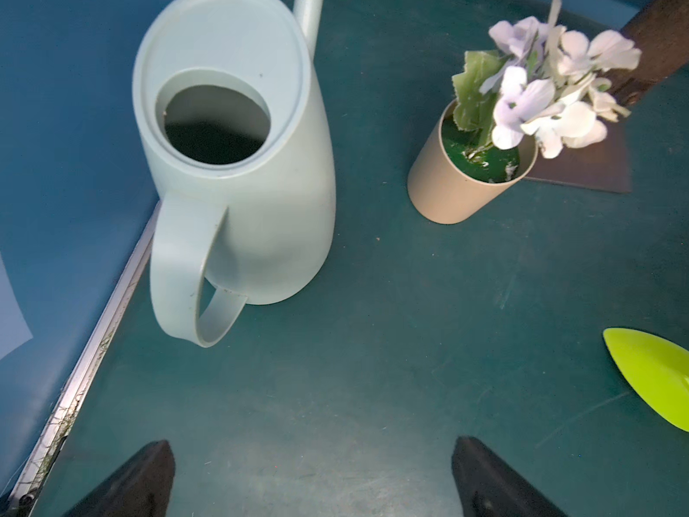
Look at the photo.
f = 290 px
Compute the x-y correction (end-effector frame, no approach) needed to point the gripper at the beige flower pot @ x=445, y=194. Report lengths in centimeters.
right by 11.5 / up by 2.7

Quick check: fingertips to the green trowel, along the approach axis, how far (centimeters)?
14.8

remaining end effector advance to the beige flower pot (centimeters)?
19.4

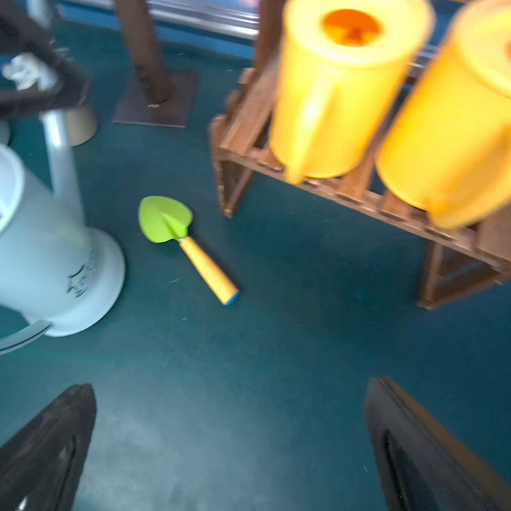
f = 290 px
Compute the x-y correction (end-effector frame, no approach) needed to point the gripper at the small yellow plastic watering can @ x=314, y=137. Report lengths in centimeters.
right by 7.2 / up by 5.8

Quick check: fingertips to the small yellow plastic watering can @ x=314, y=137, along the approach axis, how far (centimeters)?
16.5

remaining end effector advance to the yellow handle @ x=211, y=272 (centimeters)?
26.6

